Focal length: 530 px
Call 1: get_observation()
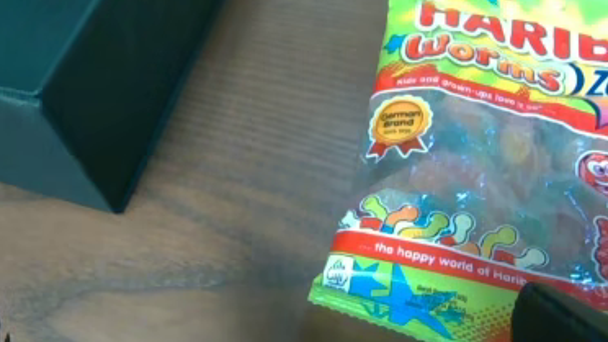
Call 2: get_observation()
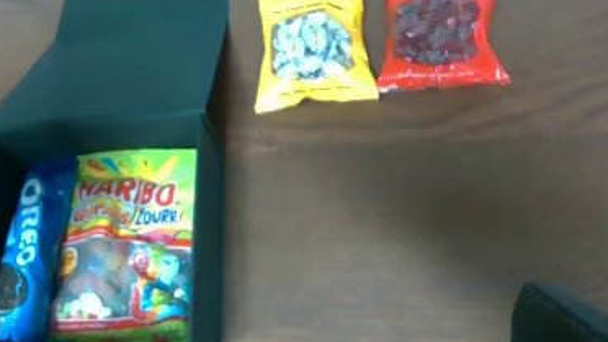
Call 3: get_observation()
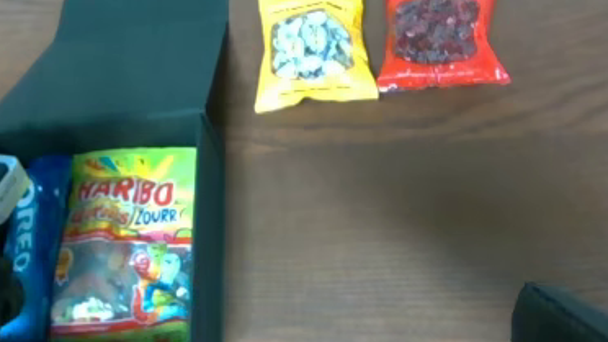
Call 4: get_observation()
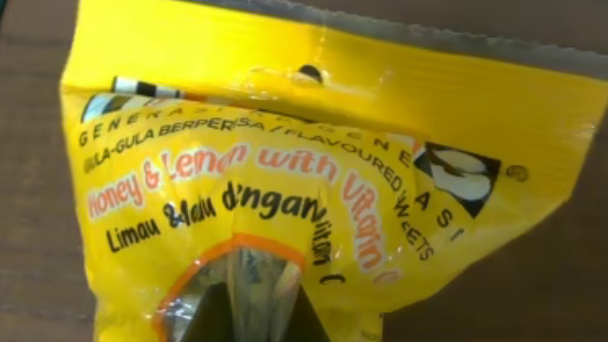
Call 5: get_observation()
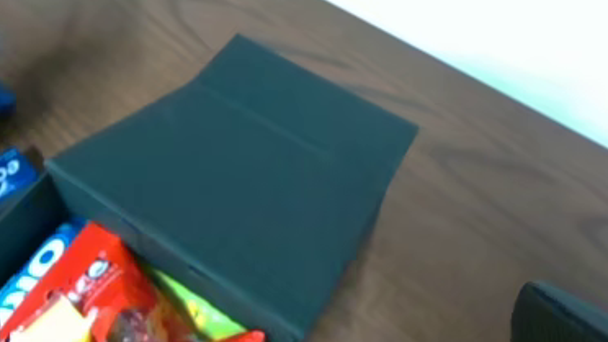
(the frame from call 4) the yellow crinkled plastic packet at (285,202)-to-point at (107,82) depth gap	0.9 inches
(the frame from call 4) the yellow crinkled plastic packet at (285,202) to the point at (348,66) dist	1.2 inches
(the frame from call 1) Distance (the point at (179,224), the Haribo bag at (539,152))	5.6 inches
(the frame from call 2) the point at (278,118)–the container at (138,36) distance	7.1 inches
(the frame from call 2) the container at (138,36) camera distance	21.1 inches
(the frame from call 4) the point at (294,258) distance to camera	3.6 inches
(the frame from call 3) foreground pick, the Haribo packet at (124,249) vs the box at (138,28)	the Haribo packet
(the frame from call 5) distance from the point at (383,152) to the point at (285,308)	7.9 inches
